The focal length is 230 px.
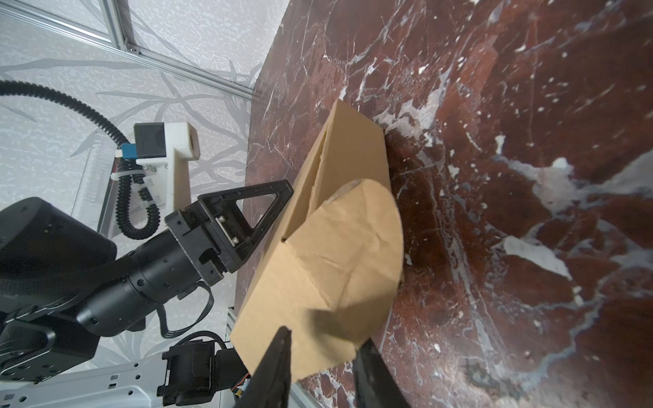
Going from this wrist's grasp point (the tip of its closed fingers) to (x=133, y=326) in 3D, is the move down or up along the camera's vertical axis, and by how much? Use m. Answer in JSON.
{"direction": "down", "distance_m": 0.059}

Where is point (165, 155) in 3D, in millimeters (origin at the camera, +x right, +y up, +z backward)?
(-138, 42, -208)

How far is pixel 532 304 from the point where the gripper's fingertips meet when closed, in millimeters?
106

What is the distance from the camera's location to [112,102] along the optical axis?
0.681m

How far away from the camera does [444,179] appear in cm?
15.9

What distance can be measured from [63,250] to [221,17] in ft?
2.277

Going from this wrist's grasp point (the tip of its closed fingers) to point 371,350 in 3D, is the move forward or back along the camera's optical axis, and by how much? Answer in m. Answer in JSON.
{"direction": "back", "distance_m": 0.017}

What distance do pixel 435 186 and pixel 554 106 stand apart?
0.069m

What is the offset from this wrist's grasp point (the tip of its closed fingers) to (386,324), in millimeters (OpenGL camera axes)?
(55, -40, -92)

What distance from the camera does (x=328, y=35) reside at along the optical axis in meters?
0.344

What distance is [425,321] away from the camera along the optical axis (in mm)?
158

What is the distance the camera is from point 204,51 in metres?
0.723

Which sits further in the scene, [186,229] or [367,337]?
[186,229]

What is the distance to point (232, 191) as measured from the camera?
0.202m

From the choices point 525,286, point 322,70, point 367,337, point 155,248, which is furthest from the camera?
point 322,70

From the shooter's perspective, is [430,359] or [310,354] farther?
[430,359]

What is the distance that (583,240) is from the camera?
100 mm

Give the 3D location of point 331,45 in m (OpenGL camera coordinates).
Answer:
(0.019, 0.214, -0.329)

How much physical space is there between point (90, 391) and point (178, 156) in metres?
0.364

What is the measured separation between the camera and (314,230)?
8.2 centimetres

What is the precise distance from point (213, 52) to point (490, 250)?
34.57 inches

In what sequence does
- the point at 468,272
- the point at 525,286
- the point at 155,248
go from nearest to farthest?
the point at 525,286, the point at 468,272, the point at 155,248

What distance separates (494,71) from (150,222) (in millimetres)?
293

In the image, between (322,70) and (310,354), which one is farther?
(322,70)

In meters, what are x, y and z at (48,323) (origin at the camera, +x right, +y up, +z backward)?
(-0.214, -0.088, -0.181)

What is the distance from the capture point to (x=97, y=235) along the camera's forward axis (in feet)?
0.608

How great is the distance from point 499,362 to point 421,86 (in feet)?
0.588
